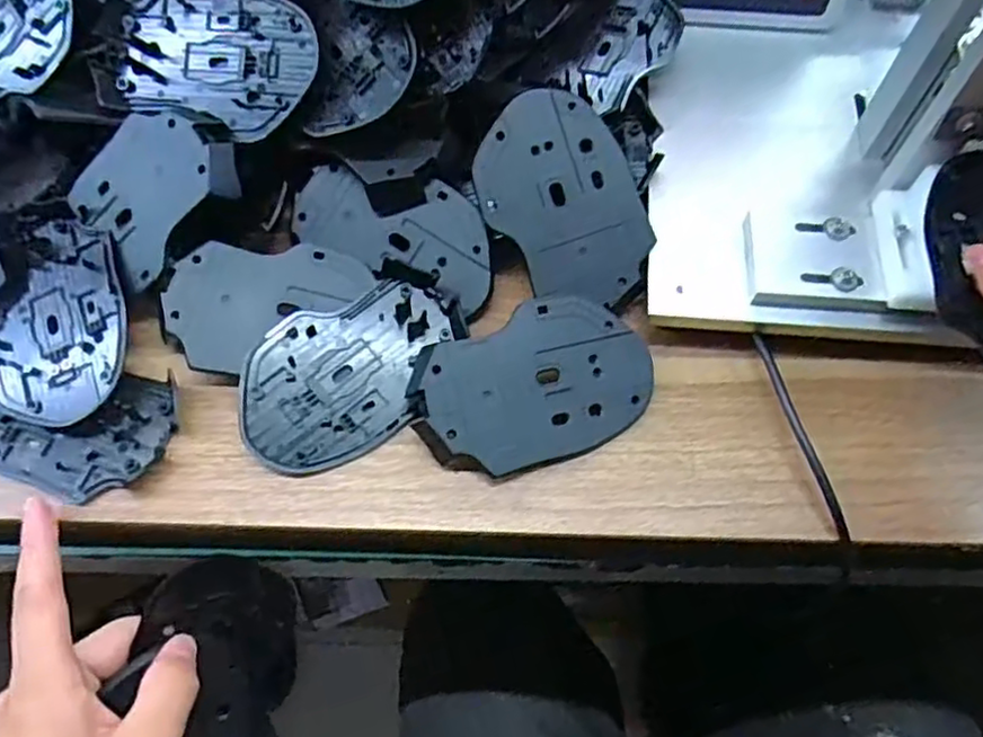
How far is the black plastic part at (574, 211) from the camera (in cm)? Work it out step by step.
Edges: (504, 107), (629, 291)
Physical span ≈ 11.1 cm
Span in the image = √((629 − 504)² + (291 − 107)²) = 222 px
Focal length ≈ 730 px
Distance = focal length × physical span ÷ span in the image = 730 × 11.1 ÷ 222 = 36.5 cm
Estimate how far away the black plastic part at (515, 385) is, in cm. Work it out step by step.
Edges: (424, 442), (640, 336)
Physical span ≈ 11.4 cm
Span in the image = √((640 − 424)² + (442 − 336)²) = 241 px
Distance = focal length × physical span ÷ span in the image = 730 × 11.4 ÷ 241 = 34.5 cm
